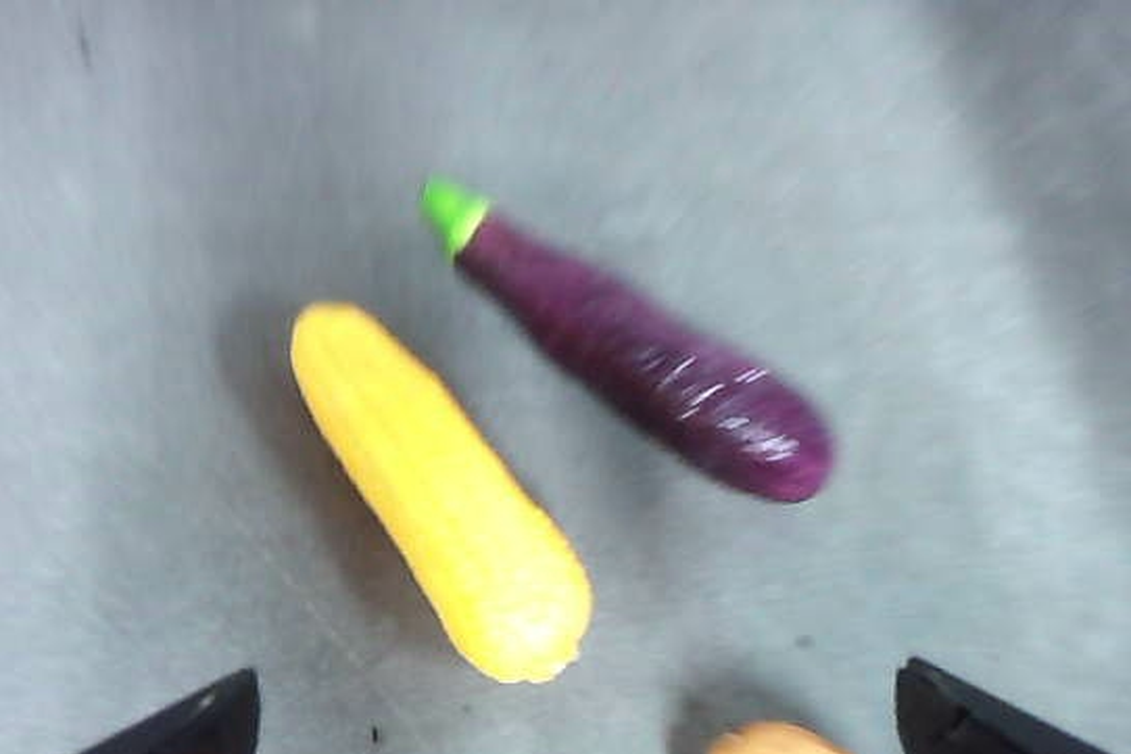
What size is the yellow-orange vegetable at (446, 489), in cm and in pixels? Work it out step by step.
Real size ~ 13.7 cm
Edges: (330, 303), (559, 670)
Size in the image = sqrt((559 - 330)**2 + (670 - 303)**2) = 433 px
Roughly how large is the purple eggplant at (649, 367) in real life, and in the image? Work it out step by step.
Real size ~ 15.2 cm
Edges: (444, 245), (828, 474)
Size in the image = sqrt((828 - 444)**2 + (474 - 245)**2) = 447 px
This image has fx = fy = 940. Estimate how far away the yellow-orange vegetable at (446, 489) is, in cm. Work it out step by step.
Depth = focal length * real size / size in the image = 940 * 13.7 / 433 = 29.7 cm
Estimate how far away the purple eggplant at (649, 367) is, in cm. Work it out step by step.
Depth = focal length * real size / size in the image = 940 * 15.2 / 447 = 32.0 cm
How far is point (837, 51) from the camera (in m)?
0.412
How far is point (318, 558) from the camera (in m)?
0.302
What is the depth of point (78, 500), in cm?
29.1
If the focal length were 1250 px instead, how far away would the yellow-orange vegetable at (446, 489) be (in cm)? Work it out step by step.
Depth = focal length * real size / size in the image = 1250 * 13.7 / 433 = 39.5 cm
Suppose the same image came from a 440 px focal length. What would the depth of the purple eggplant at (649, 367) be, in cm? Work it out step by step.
Depth = focal length * real size / size in the image = 440 * 15.2 / 447 = 15.0 cm
